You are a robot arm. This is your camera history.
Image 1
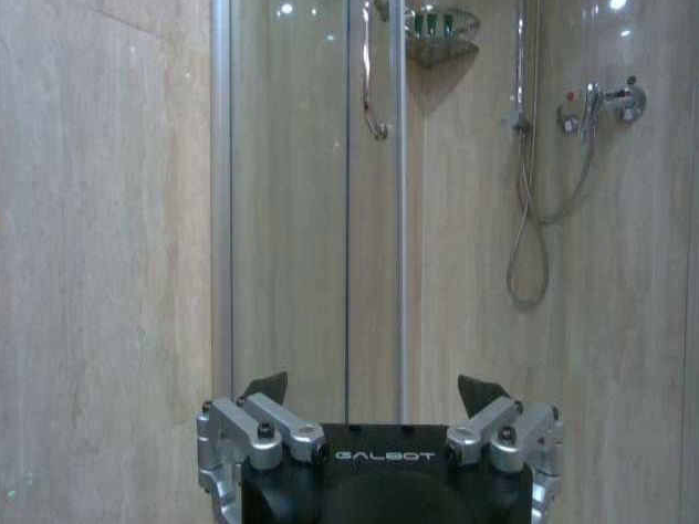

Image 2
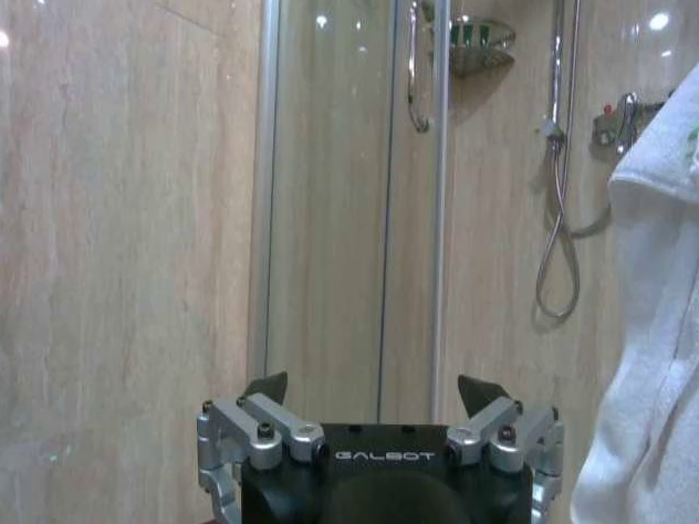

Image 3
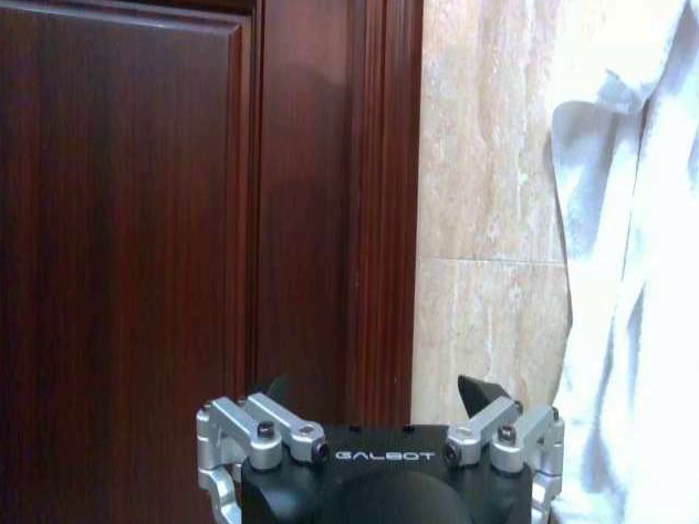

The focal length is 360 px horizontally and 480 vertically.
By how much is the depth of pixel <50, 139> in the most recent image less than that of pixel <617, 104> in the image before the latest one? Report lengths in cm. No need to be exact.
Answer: 59
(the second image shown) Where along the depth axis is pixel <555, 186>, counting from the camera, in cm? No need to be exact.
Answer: 118
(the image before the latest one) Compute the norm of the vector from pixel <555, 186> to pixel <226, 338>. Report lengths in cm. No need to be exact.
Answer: 107
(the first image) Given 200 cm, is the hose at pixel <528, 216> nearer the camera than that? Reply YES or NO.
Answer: YES
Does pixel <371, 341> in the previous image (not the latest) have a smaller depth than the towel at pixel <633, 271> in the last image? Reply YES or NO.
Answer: NO
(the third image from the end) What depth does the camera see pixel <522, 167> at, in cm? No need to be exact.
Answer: 118
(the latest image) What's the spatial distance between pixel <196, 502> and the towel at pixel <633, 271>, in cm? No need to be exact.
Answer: 63
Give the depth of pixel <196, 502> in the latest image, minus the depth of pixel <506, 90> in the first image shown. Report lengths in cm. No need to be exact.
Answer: -72
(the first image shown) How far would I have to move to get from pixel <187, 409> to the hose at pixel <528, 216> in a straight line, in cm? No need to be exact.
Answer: 108
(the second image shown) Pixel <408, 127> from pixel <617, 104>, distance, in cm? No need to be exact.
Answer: 89
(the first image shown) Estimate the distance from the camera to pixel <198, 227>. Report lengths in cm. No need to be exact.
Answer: 79
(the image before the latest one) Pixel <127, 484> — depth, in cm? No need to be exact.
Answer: 70
